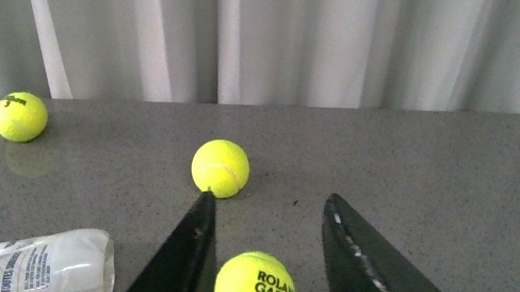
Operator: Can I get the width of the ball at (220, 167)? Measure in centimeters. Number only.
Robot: 6.6
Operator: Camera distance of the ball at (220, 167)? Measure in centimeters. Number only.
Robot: 47.9
